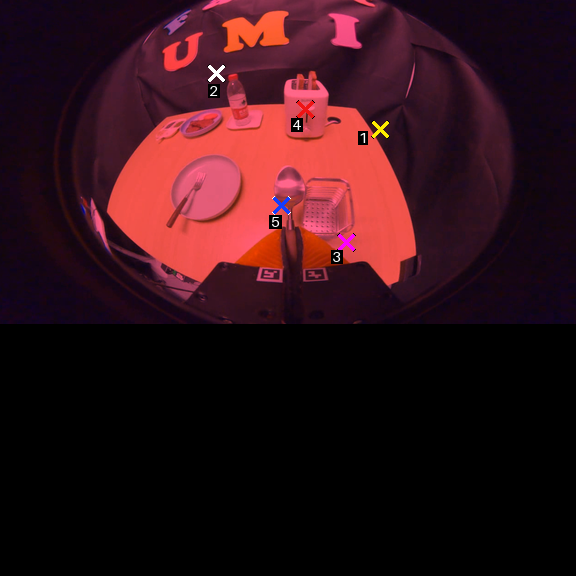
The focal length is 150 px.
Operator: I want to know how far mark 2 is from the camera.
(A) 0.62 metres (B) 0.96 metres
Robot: (A)
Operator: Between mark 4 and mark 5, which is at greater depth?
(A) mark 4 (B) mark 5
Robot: (A)
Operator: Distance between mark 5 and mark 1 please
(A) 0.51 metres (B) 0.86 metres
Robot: (B)
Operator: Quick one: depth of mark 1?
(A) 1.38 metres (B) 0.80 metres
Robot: (B)
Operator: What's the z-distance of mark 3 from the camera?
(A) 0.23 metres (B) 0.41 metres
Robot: (A)
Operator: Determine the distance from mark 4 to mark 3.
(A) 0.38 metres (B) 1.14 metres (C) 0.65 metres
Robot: (A)
